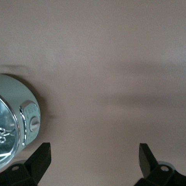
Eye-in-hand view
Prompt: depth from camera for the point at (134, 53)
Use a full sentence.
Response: The z-distance from the camera to the point at (134, 53) is 44.0 cm.

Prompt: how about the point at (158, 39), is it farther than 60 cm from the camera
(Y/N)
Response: N

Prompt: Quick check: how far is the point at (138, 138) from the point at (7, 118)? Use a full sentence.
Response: Going straight from the point at (138, 138) to the point at (7, 118) covers 40.1 cm.

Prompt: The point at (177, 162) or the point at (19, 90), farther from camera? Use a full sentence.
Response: Between the point at (177, 162) and the point at (19, 90), the more distant from the lens is the point at (177, 162).

